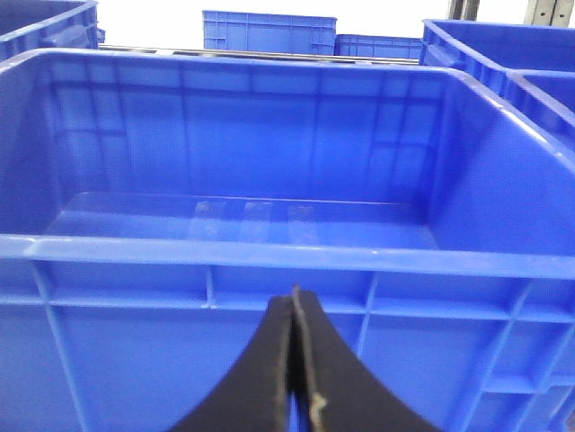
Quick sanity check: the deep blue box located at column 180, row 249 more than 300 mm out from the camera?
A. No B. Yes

A.

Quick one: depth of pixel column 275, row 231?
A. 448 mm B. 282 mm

A.

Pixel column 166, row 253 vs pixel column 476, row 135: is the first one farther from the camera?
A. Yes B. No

B.

